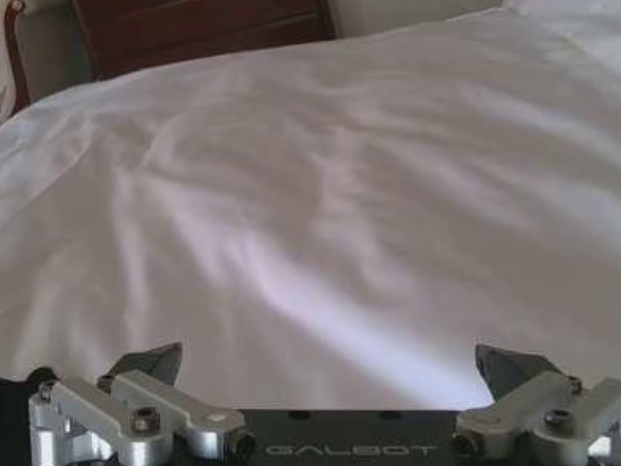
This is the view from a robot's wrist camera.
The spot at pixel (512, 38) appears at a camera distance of 98.5 cm.
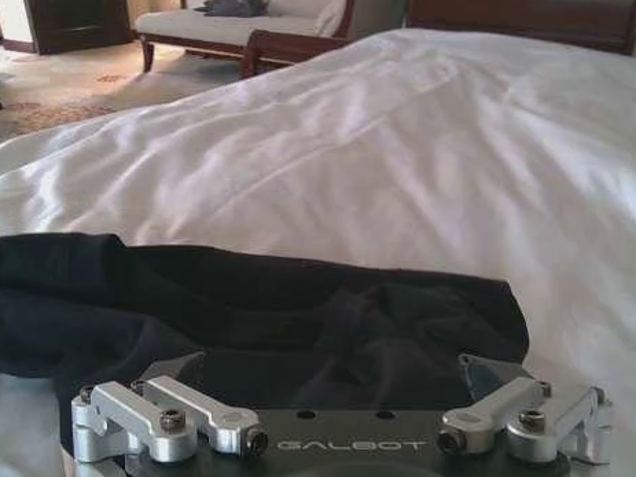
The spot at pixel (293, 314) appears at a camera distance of 34.8 cm.
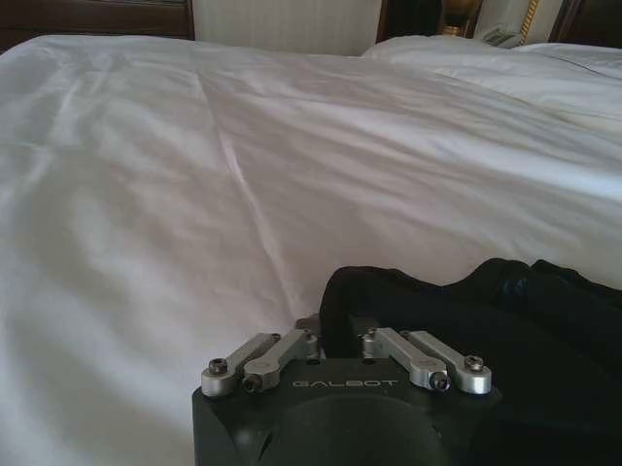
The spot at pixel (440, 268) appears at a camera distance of 31.3 cm.
